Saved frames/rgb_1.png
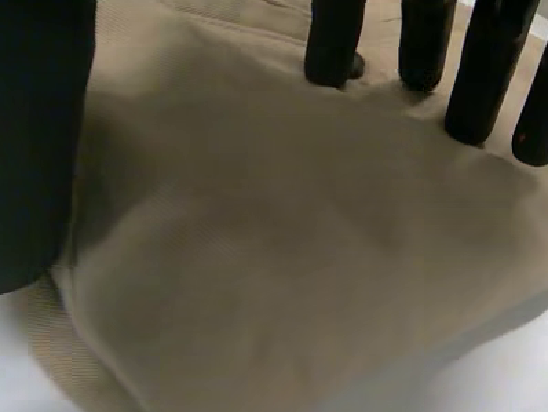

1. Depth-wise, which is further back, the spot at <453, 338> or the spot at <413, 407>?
spot at <453, 338>
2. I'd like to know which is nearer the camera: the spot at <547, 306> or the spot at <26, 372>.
spot at <26, 372>
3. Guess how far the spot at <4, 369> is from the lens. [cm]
11.3
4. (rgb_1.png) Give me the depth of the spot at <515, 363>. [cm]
14.5
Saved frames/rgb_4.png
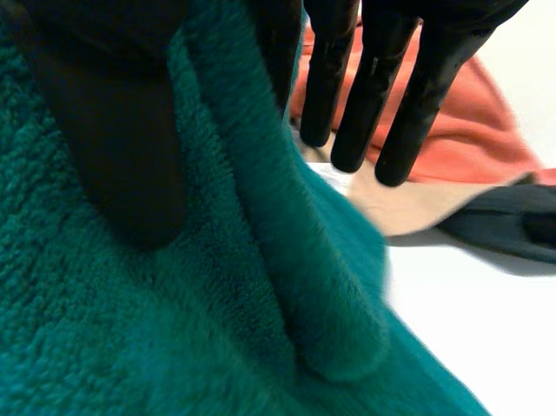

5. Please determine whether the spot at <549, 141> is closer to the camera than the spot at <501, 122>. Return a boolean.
False
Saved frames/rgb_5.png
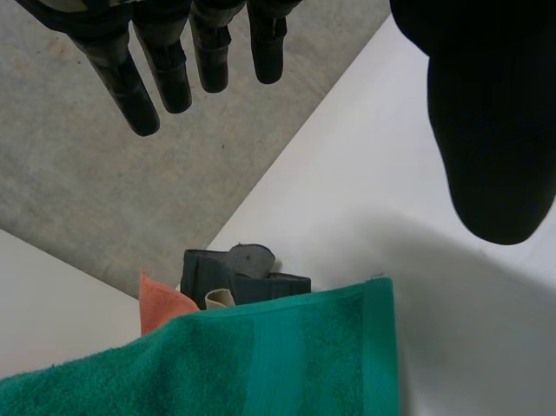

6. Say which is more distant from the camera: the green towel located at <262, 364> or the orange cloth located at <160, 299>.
orange cloth
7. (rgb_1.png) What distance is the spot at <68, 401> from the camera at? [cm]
11.0
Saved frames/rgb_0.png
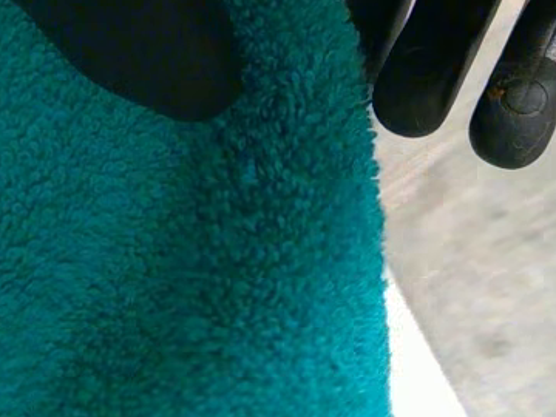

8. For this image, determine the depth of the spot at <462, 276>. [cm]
66.7
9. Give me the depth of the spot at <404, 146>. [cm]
71.3
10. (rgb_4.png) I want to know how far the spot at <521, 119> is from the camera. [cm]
60.4
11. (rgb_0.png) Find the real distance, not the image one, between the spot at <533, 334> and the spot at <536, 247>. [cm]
8.8
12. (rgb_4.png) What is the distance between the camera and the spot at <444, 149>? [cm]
40.5
